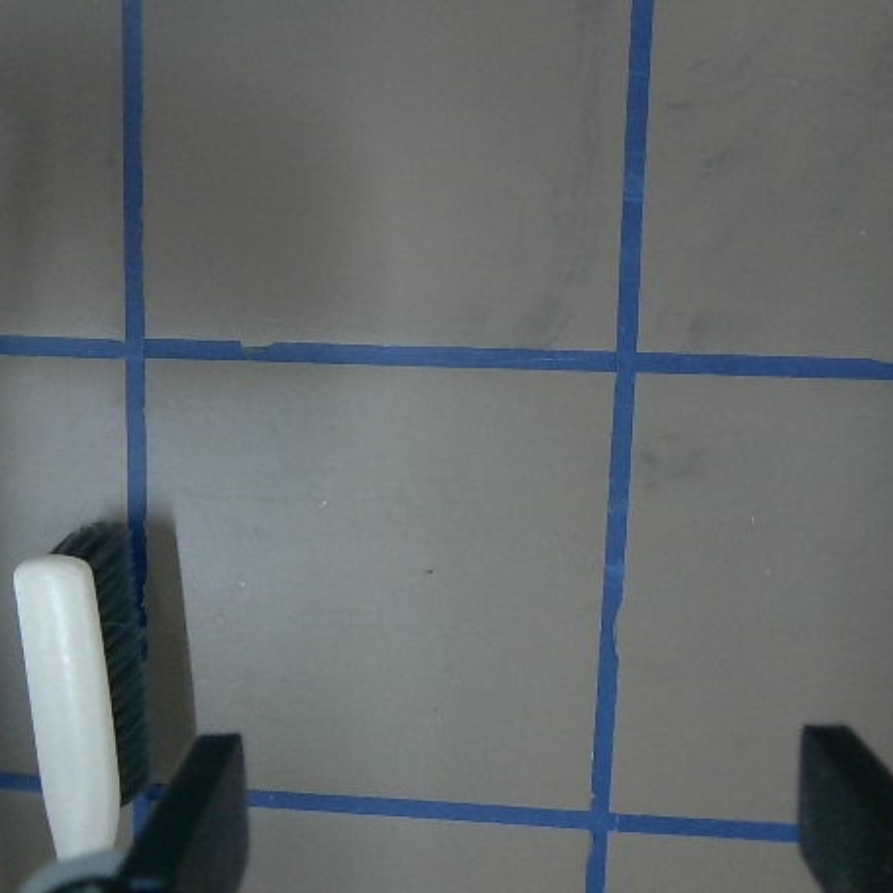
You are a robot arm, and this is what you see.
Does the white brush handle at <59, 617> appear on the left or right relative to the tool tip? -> Left.
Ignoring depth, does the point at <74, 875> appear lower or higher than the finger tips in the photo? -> The point at <74, 875> is lower in the photo.
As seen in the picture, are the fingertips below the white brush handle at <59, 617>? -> Yes.
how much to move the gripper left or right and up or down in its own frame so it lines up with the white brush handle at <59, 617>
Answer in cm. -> Go 19.4 cm to the left and 5.5 cm down.
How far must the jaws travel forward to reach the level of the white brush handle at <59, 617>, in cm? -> Something like 25.4 cm.
